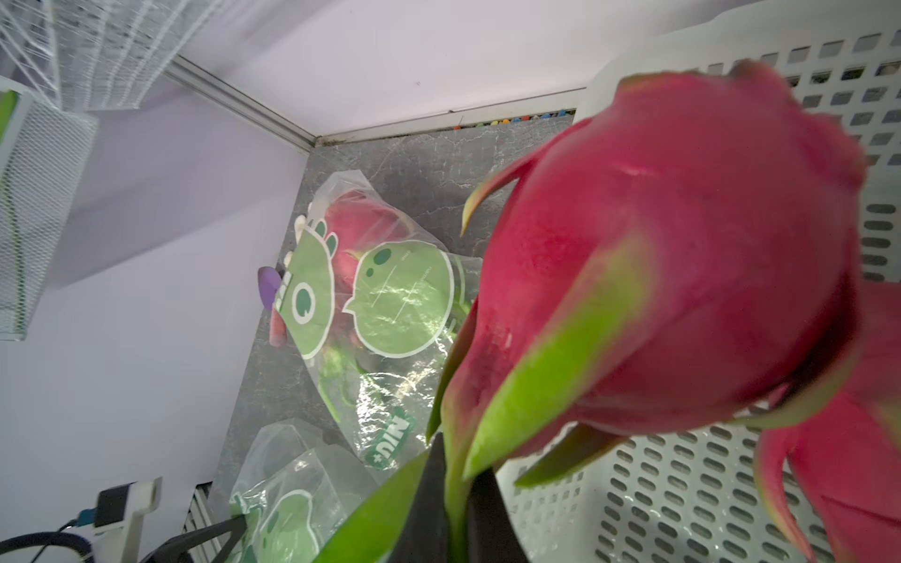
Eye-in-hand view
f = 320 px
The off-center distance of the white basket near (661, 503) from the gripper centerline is 4.8 centimetres right.
